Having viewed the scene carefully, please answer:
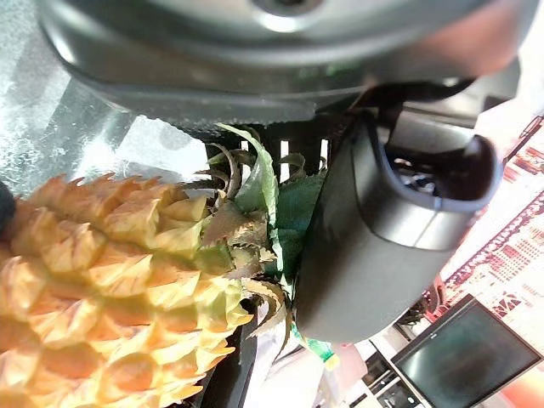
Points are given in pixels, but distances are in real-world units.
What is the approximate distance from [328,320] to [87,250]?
7.8 cm

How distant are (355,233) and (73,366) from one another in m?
0.09

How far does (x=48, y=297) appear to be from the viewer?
0.07 m

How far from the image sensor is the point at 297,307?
8.2 cm

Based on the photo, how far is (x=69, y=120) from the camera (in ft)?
0.77

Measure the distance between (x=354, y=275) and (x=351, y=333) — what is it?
30 mm

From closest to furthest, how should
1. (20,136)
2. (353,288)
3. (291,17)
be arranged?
(291,17), (353,288), (20,136)

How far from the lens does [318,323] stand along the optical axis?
0.261 feet

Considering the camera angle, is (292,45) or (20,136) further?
(20,136)

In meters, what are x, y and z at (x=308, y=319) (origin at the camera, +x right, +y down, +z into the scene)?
(0.008, 0.033, 0.080)

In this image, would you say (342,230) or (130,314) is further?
(130,314)

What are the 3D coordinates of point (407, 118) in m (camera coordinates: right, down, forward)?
(0.024, -0.019, 0.050)

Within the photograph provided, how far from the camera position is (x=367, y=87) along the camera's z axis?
1.96 inches

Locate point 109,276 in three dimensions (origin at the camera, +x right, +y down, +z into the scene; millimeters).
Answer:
(-54, 19, 80)

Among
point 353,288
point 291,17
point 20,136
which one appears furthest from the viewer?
point 20,136

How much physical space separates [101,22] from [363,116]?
0.05 m

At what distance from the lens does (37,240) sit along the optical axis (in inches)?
3.22

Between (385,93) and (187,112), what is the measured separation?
0.137 ft

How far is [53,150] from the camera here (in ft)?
0.80

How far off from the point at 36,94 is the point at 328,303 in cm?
28.5

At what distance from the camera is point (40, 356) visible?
0.07 meters

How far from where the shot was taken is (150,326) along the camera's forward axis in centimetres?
8.1

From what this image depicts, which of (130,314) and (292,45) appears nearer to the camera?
(292,45)
